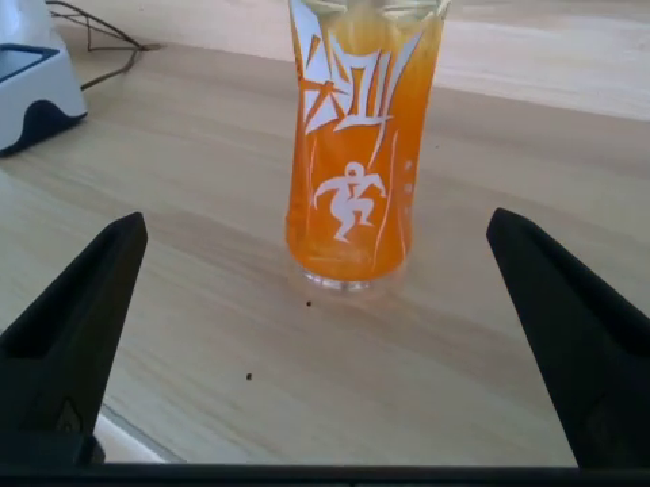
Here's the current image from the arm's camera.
Is it the case that pixel (423, 420) is closer to the camera than pixel (611, 117)?
yes
At what distance from the camera does pixel (637, 94) appear?
About 0.465 meters from the camera.
Tell me how far into the scene pixel (188, 108) sits, measured from the camera.
Somewhere near 0.489 meters.
